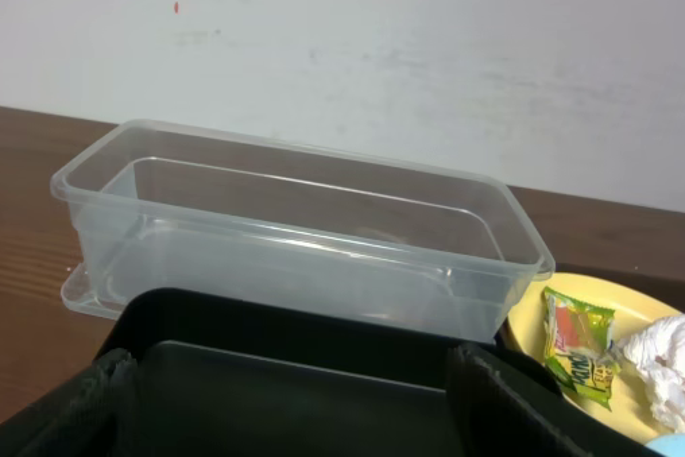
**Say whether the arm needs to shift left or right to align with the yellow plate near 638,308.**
right

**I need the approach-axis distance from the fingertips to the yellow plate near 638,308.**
0.24 metres

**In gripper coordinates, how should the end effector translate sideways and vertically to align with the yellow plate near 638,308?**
0.31 metres right; 0.17 metres down

